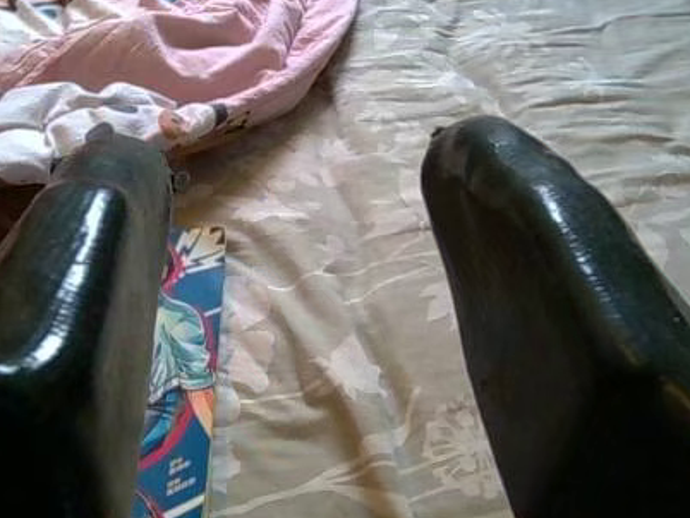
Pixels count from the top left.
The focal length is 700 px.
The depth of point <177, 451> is 13.4 inches.
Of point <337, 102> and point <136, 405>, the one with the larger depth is point <337, 102>.
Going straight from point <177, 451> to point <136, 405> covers 11.0 inches.
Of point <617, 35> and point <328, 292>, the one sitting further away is point <617, 35>.
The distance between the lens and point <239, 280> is 17.0 inches.
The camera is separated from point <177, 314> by 15.8 inches.
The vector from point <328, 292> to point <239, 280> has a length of 2.2 inches.
